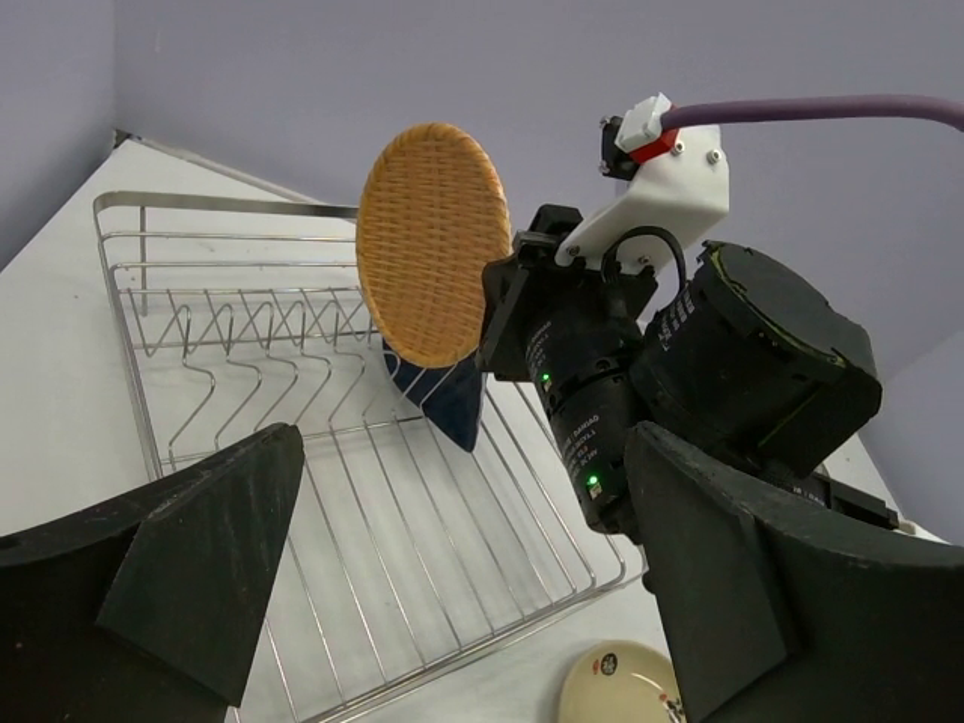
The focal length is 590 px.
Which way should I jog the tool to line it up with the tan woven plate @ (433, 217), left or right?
Left
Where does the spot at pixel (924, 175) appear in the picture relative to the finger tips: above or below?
Above
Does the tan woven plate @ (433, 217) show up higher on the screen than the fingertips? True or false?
True
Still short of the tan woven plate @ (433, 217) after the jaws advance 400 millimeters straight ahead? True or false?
False
